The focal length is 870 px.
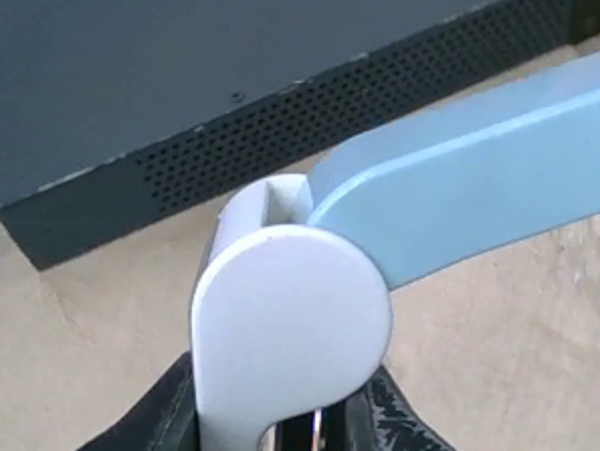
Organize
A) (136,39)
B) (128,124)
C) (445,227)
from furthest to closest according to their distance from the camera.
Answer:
1. (136,39)
2. (128,124)
3. (445,227)

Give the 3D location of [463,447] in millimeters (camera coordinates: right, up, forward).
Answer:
(53, -72, 281)

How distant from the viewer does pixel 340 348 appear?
11.2cm

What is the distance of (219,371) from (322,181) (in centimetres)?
2.8

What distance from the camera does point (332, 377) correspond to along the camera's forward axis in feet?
0.372

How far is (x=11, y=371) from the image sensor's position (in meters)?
0.325

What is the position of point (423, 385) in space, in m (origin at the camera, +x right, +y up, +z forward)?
(0.042, -0.054, 0.296)

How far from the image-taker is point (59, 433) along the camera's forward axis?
0.307m

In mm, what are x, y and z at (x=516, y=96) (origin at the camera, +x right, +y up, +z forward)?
(28, 17, 112)

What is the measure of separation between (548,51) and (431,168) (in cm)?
28.5

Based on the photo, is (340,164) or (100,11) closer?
(340,164)

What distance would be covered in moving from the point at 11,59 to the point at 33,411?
0.142m

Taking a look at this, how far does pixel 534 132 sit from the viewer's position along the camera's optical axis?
0.106 m

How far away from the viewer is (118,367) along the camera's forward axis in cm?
31.9

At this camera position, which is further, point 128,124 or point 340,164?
point 128,124

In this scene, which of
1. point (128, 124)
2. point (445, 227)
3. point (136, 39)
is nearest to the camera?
point (445, 227)

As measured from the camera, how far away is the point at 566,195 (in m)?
0.110

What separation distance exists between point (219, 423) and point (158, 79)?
0.783 ft

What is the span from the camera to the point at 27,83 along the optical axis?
0.345 metres

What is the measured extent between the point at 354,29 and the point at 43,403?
0.593 feet

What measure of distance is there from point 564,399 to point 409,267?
19.4 cm

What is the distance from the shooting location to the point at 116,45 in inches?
13.76
